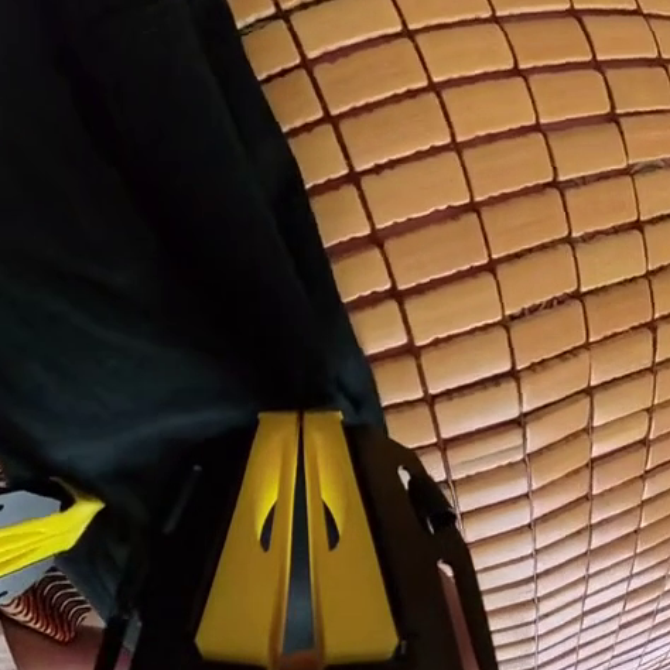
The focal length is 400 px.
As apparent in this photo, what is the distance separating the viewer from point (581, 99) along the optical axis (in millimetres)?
232

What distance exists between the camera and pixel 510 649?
0.352 m

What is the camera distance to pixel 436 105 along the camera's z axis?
20.9 centimetres

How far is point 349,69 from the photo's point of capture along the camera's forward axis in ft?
0.678

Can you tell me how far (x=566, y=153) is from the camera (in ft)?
0.721

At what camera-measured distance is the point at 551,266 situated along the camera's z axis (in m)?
0.234
